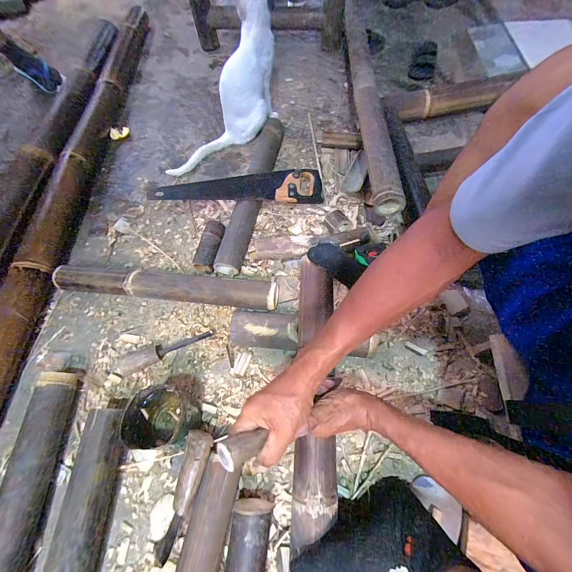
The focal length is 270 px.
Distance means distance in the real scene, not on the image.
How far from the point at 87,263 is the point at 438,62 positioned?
133.0cm

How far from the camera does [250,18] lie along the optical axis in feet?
2.214

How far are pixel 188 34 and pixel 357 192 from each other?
3.312 feet

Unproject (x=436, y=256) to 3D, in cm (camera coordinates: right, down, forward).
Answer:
(16.7, -3.3, 29.8)

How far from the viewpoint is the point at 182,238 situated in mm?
743

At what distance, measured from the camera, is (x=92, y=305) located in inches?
25.88

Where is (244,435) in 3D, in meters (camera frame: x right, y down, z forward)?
(-0.050, 0.178, 0.321)

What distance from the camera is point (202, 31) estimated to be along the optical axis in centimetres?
100.7

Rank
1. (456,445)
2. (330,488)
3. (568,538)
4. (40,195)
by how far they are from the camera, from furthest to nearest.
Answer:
(40,195), (330,488), (456,445), (568,538)

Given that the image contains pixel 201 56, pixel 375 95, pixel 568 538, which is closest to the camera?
pixel 568 538

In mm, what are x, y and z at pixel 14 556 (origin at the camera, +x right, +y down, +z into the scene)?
(-433, 431, 429)

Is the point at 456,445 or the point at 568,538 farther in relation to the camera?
the point at 456,445

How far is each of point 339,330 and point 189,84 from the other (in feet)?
3.706

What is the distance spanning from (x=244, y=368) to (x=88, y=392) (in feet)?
1.091

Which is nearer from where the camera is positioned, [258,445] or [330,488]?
[258,445]

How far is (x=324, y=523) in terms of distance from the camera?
0.400m

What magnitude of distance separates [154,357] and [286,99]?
0.941 m

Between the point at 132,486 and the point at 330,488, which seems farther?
the point at 132,486

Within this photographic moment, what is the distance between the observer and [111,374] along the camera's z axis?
582 mm

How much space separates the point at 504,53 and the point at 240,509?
1.649 m

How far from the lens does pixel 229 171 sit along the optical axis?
846 millimetres

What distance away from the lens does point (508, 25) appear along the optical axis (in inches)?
37.16

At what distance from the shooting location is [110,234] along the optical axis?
0.749 m
